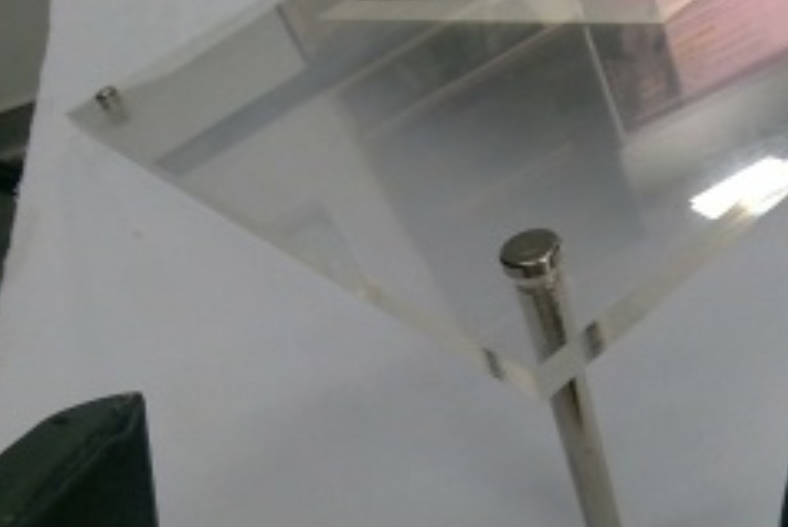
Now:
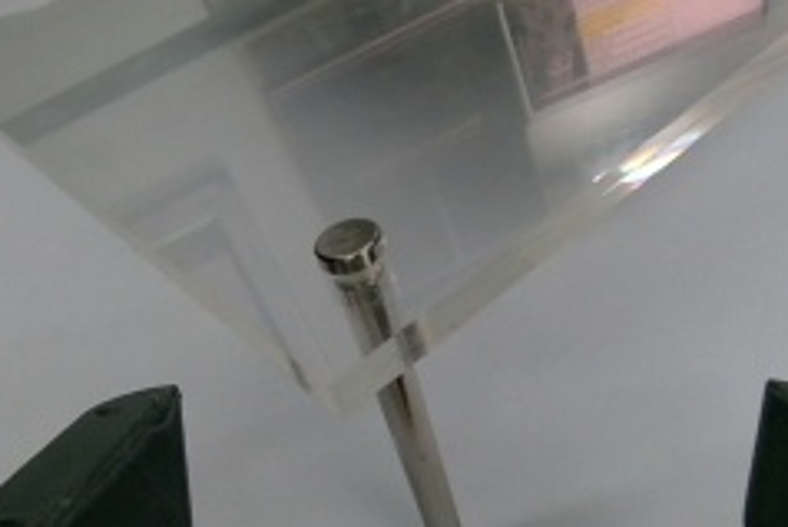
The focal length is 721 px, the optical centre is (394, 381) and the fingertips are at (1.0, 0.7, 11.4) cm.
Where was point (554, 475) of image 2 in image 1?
[706, 475]
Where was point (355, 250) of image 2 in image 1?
[538, 256]
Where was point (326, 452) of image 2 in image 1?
[481, 456]
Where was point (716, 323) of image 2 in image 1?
out of view
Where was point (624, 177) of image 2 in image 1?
[772, 184]
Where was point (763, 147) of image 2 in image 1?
out of view
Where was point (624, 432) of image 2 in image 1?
[770, 433]
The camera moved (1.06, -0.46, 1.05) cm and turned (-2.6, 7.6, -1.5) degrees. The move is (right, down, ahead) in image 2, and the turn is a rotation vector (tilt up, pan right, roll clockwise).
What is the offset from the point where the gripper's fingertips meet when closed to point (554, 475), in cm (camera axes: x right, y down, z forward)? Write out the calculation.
In image 1: (706, 475)
Lens distortion: small
Corrected for the turn = (706, 475) rotated by (2.6, -7.6, 1.5) degrees = (595, 445)
Parallax in x = 595 - 554 = 41 px
Pixels from centre = 595 - 394 = 201 px
Depth = (focal length * move right - pixels from centre * move ahead) / parallax = (721 * 1.06 - 201 * 1.05) / 41 = (764.26 - 211.05) / 41 = 553.21 / 41 = 13.5 cm
Right of the camera = (x - centre x) * depth / focal length = (554 - 394) * 13.5 / 721 = 3.0 cm
Down from the camera = (y - centre y) * depth / focal length = (475 - 381) * 13.5 / 721 = 1.8 cm
From the fingertips = (right, down, depth) - fingertips = (3.0, 1.8, 13.5) - (1.0, 0.7, 11.4) = (2.0, 1.1, 2.1) cm
Between the fingers? no
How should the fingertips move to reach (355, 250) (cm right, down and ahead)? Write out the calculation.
In image 1: (538, 256)
Lens distortion: small
Corrected for the turn = (538, 256) rotated by (2.6, -7.6, 1.5) degrees = (445, 227)
Parallax in x = 445 - 355 = 90 px
Pixels from centre = 445 - 394 = 51 px
Depth = (focal length * move right - pixels from centre * move ahead) / parallax = (721 * 1.06 - 51 * 1.05) / 90 = (764.26 - 53.55) / 90 = 710.71 / 90 = 7.9 cm
Right of the camera = (x - centre x) * depth / focal length = (355 - 394) * 7.9 / 721 = -0.4 cm
Down from the camera = (y - centre y) * depth / focal length = (250 - 381) * 7.9 / 721 = -1.4 cm
From the fingertips = (right, down, depth) - fingertips = (-0.4, -1.4, 7.9) - (1.0, 0.7, 11.4) = (-1.4, -2.1, -3.5) cm
Between the fingers? no
